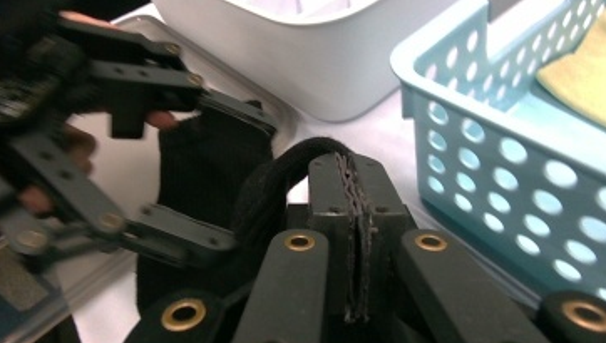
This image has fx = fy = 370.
[request] how far is it pixel 124,186 to pixel 367,71
Use cm. Use a full sentence.
[reply] The 3D distance between pixel 124,186 and pixel 367,71 comes to 17.6 cm.
[request] Could you work out the distance between pixel 508,133 and pixel 300,9, in cm? Use a full sentence.
[reply] From pixel 508,133 to pixel 300,9 it is 23.8 cm.
[request] What distance separates pixel 300,9 from the camera, in cm? Use a full sentence.
[reply] In camera coordinates, pixel 300,9 has a depth of 30.2 cm.
